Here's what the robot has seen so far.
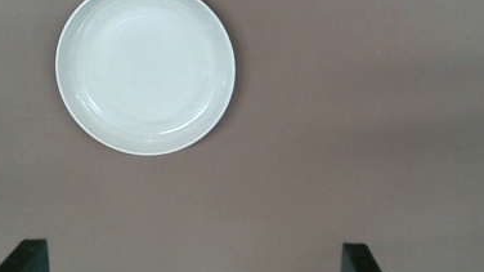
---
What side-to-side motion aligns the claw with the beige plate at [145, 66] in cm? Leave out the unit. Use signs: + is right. -8.5
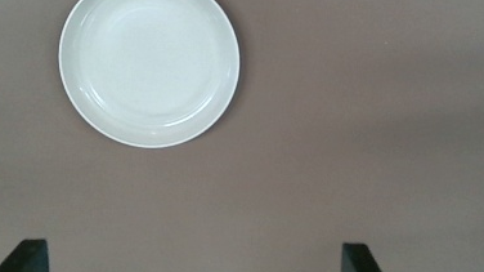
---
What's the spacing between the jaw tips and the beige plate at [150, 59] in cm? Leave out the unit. 41.7
